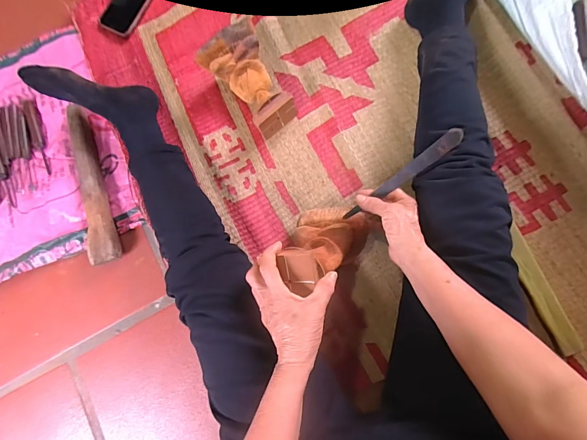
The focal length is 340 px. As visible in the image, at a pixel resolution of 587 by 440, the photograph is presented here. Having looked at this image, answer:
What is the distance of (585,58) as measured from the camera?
55.1 centimetres

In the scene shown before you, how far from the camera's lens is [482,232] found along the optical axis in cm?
42.1

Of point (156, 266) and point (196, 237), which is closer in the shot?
point (196, 237)

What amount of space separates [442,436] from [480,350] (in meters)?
0.115

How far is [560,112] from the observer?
0.548 meters

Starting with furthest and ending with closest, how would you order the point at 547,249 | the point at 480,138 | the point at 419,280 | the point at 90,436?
the point at 90,436
the point at 547,249
the point at 480,138
the point at 419,280

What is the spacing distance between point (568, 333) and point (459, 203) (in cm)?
28.7

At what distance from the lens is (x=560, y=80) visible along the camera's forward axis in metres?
0.559

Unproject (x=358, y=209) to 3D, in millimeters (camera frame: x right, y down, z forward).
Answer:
(97, -16, 513)

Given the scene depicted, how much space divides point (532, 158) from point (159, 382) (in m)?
0.756

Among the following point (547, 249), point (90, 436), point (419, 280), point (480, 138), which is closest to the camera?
point (419, 280)

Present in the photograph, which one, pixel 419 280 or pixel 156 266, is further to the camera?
pixel 156 266

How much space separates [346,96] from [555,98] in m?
0.344

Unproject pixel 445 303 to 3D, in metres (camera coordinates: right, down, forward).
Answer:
(0.171, 0.094, 0.383)

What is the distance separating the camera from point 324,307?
415 millimetres

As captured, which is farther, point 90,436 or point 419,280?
point 90,436

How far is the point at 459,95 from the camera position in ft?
1.691

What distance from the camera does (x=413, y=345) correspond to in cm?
43.5

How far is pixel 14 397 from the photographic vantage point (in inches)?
25.86

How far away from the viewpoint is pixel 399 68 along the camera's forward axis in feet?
2.017

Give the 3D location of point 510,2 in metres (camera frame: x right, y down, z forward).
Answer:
(0.359, -0.360, 0.564)

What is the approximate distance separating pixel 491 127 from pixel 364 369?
461mm

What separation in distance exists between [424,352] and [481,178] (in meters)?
0.234
